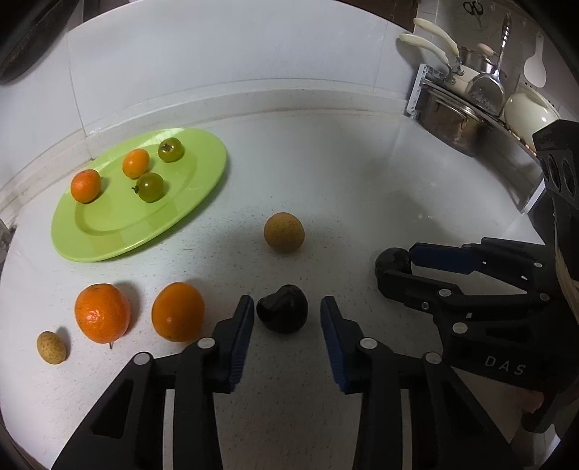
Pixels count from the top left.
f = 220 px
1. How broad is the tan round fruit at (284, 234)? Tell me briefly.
Maybe 28 millimetres.
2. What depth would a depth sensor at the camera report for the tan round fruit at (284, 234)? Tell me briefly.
Around 146 millimetres.
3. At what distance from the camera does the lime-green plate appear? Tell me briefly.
Looks like 152 millimetres.
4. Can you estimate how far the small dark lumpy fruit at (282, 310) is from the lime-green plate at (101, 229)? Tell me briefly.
About 180 millimetres.
